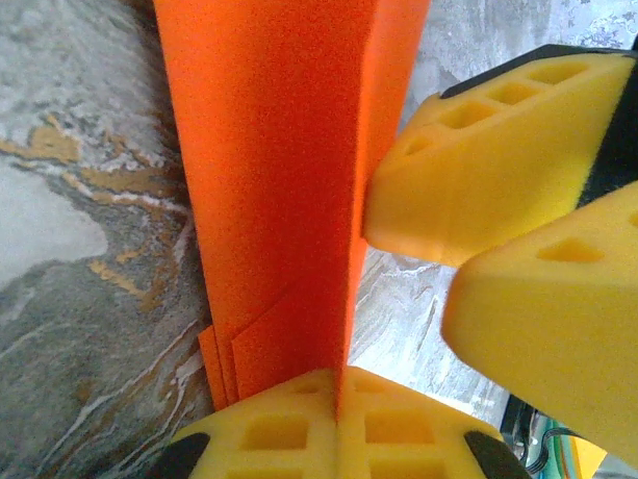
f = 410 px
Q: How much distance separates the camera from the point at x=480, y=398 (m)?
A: I'd say 0.261 metres.
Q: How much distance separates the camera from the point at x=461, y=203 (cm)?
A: Its depth is about 8.2 centimetres.
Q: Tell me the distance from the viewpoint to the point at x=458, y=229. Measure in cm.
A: Estimated at 8.5 centimetres.
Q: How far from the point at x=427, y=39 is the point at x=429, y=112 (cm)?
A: That's roughly 6.4 centimetres.
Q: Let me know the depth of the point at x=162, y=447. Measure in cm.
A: It's roughly 6.8 centimetres from the lens.
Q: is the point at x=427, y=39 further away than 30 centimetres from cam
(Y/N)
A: N
